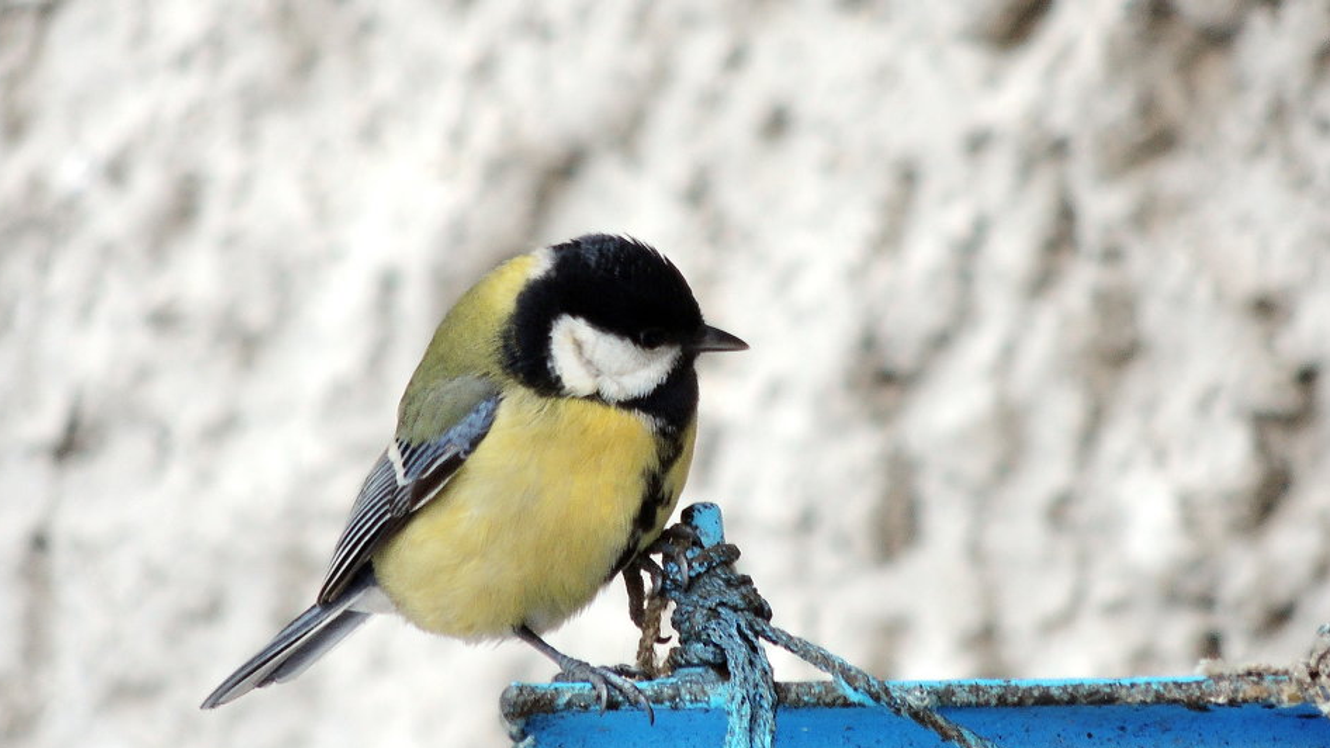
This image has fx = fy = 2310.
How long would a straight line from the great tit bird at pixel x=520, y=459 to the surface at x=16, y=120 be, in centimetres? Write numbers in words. twenty-two centimetres
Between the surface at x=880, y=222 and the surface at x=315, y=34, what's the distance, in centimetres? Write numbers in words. sixteen centimetres
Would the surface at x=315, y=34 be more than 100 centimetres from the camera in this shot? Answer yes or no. no
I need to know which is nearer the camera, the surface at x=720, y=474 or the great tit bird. the great tit bird
